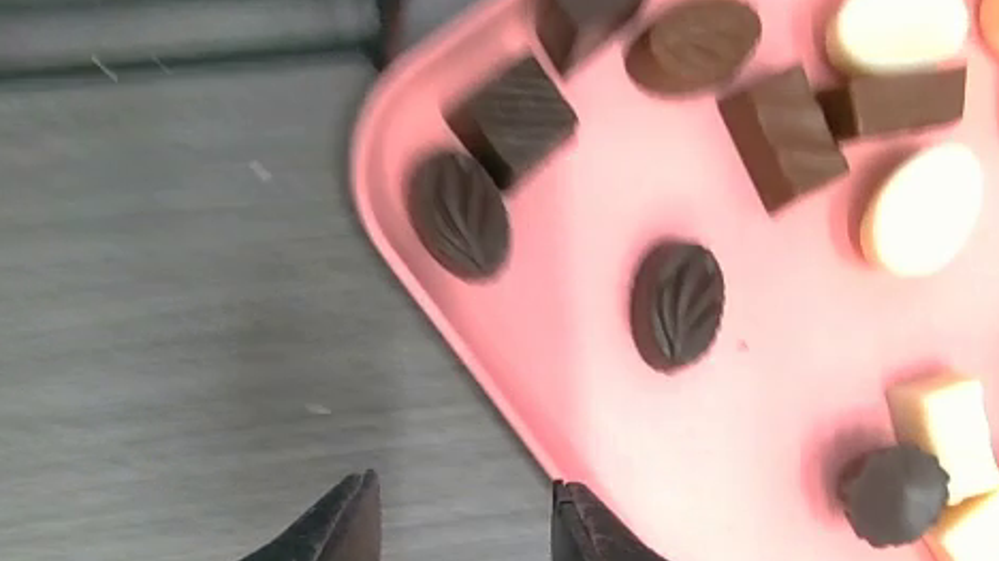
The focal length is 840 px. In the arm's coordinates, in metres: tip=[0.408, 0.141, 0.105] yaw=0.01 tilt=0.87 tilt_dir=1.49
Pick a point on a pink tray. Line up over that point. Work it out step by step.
Pink tray: pixel (754, 421)
Spot straight below the gripper: (437, 461)
Offset right in the picture ≈ 0.092 m
Offset up in the picture ≈ 0.011 m
Picture right, in the arm's axes = (cos(yaw), sin(yaw)) = (cos(0.01), sin(0.01)) = (1.000, 0.010)
Picture up, in the arm's axes = (-sin(yaw), cos(yaw)) = (-0.010, 1.000)
Move = offset right × picture right + offset up × picture up = 0.092 × (1.000, 0.010) + 0.011 × (-0.010, 1.000) = (0.092, 0.012) m
Target = tip + move = (0.408, 0.141) + (0.092, 0.012) = (0.500, 0.153) m
Distance to move = √(0.092² + 0.012²) = 0.093 m
Already lined up (within 0.02 m)? 0.093 ≥ 0.02, so no
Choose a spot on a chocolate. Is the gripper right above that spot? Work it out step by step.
Chocolate: pixel (677, 303)
Spot straight below the gripper: (437, 461)
Offset right in the picture ≈ 0.063 m
Offset up in the picture ≈ 0.042 m
Picture right, in the arm's axes = (cos(yaw), sin(yaw)) = (cos(0.01), sin(0.01)) = (1.000, 0.010)
Picture up, in the arm's axes = (-sin(yaw), cos(yaw)) = (-0.010, 1.000)
Move = offset right × picture right + offset up × picture up = 0.063 × (1.000, 0.010) + 0.042 × (-0.010, 1.000) = (0.063, 0.043) m
Target = tip + move = (0.408, 0.141) + (0.063, 0.043) = (0.471, 0.184) m
Distance to move = √(0.063² + 0.043²) = 0.076 m
Lined up (within 0.02 m)? 0.076 ≥ 0.02, so no
